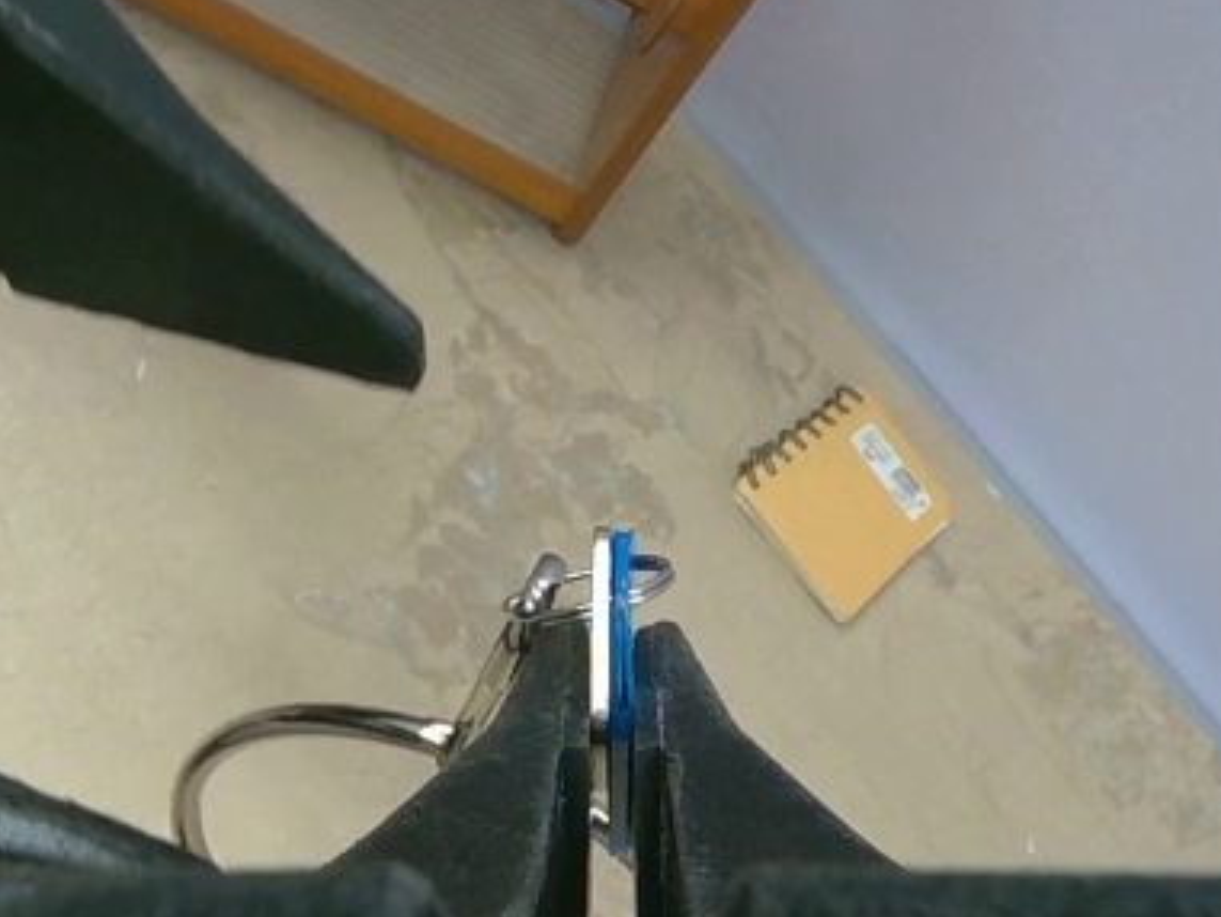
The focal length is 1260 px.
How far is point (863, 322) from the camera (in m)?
0.679
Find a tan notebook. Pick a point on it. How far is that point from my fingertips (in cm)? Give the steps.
Where the fingertips would meet: at (614, 644), depth ~ 15.0 cm
Tan notebook: at (841, 492), depth ~ 59.5 cm
Ahead = object depth - fingertip depth = 59.5 - 15.0 = 44.5 cm
Right of the fingertips ~ 10.3 cm
Down from the fingertips ~ -2.5 cm
Distance = sqrt(ahead**2 + right**2 + down**2) = sqrt(44.5**2 + 10.3**2 + (-2.5)**2) = 45.7 cm
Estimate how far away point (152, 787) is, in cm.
41.5
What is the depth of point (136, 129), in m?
0.143
